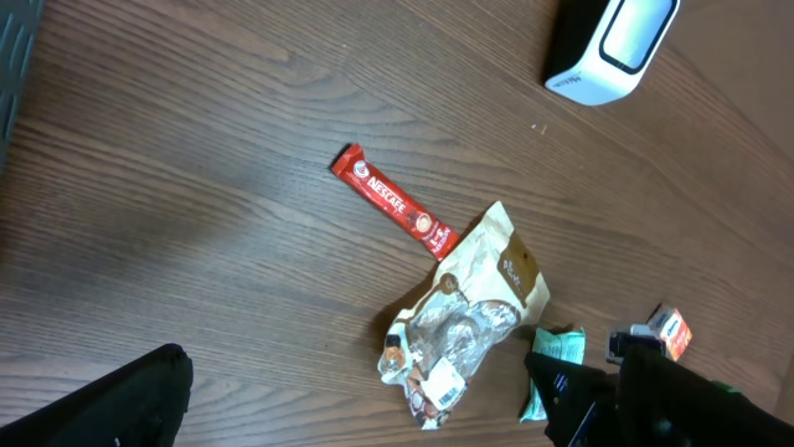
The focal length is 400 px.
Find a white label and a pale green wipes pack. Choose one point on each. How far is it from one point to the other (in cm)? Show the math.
White label: at (444, 384), depth ≈ 41.7 cm
Pale green wipes pack: at (561, 347), depth ≈ 49.5 cm
Offset in the image plane ≈ 15.4 cm
Depth offset = 49.5 - 41.7 = 7.8 cm
Straight-line distance = √(offset in the image plane² + depth offset²) = √(15.4² + 7.8²) = 17.3 cm
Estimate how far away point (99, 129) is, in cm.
28.7
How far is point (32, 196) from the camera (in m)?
0.275
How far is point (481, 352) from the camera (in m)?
0.443
